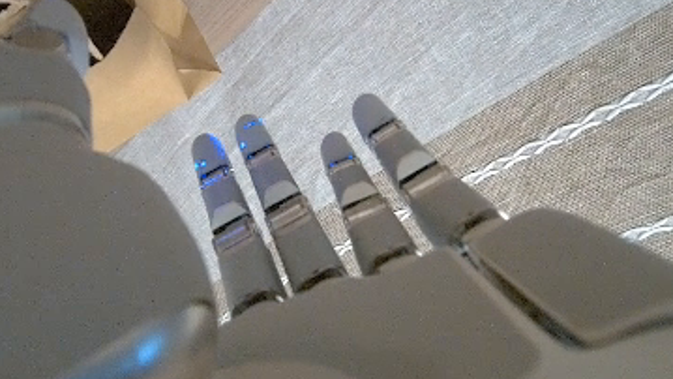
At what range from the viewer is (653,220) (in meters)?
0.423

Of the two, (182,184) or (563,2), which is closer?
(563,2)

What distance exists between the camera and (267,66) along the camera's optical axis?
0.499 metres

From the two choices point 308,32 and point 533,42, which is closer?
point 533,42

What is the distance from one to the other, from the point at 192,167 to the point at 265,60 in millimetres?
194

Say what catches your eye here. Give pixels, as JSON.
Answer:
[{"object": "bag", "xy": [104, 40]}]

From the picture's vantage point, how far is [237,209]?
129 millimetres

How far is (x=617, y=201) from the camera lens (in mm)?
427

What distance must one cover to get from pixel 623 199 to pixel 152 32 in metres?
0.423

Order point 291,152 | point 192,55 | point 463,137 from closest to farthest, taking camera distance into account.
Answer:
point 192,55 < point 463,137 < point 291,152

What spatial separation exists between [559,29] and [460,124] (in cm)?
11.1

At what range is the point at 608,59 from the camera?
391 millimetres

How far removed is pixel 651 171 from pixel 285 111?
355 millimetres

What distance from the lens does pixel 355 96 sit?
0.477 m

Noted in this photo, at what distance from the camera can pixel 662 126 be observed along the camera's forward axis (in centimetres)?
39.6

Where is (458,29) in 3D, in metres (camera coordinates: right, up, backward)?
(0.113, 0.143, -0.421)

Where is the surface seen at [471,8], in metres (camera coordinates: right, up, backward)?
(0.122, 0.157, -0.411)

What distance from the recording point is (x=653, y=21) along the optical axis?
1.223 ft
